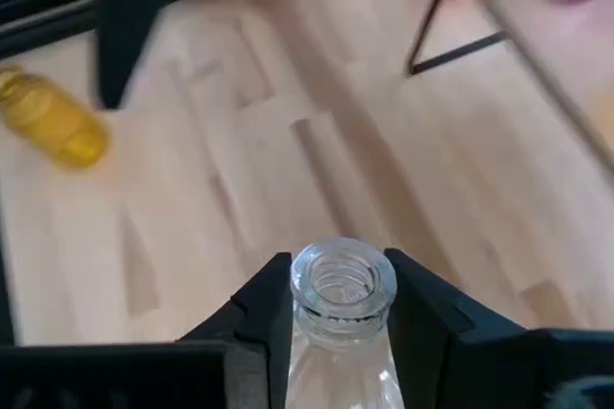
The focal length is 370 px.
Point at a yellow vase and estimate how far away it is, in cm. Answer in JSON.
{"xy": [42, 114], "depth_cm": 32.5}
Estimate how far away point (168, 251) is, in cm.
36.5
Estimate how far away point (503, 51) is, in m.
0.425
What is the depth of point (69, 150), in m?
0.369
